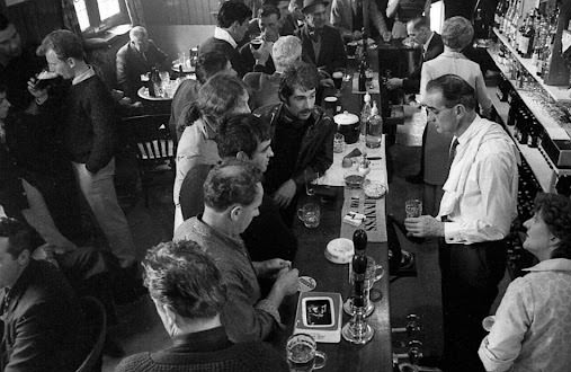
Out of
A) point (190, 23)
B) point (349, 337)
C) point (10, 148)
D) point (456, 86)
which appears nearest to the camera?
point (349, 337)

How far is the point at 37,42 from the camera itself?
16.5 feet

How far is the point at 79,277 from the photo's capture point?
305 centimetres

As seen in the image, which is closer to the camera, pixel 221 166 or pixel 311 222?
pixel 221 166

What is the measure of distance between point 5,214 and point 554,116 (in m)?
4.19

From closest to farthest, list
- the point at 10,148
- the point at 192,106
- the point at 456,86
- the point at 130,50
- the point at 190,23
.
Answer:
the point at 456,86 → the point at 192,106 → the point at 10,148 → the point at 130,50 → the point at 190,23

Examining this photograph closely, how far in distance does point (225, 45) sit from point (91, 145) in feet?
4.53

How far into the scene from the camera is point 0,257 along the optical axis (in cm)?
246

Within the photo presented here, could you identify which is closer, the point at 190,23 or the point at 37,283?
the point at 37,283

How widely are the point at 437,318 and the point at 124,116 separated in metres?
3.66

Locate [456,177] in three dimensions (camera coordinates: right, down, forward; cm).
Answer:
(92, -5, 279)

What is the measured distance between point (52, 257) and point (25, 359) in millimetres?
776

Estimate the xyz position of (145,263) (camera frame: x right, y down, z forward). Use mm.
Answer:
(-445, 246, 1722)

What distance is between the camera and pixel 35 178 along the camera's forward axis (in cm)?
401

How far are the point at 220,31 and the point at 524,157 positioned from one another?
298cm

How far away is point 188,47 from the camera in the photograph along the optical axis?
9.01m

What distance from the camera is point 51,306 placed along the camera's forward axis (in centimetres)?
236

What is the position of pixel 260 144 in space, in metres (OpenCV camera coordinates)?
(-0.12, -0.20, 2.55)

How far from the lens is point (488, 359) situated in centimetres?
209

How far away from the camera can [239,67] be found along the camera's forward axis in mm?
4818

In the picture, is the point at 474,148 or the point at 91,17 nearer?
the point at 474,148

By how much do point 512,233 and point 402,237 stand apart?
3.10 ft

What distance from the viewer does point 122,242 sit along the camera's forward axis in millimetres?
4276
